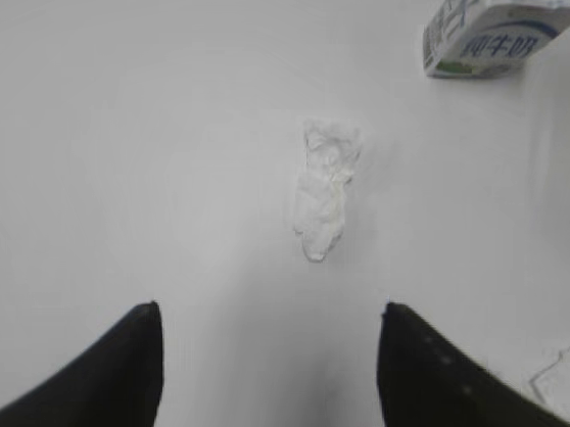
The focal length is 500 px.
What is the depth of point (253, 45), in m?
0.383
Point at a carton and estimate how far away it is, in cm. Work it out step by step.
Position in the image: (493, 29)
Endpoints: (425, 28), (568, 28)
Apparent size = 568 - 425 = 143 px
Physical size ≈ 9.2 cm
Distance = focal length · physical size / apparent size = 500 · 9.2 / 143 = 32.2 cm
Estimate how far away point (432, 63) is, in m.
0.363
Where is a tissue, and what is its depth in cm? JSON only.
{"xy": [324, 188], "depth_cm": 35.1}
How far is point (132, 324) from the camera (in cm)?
10.3
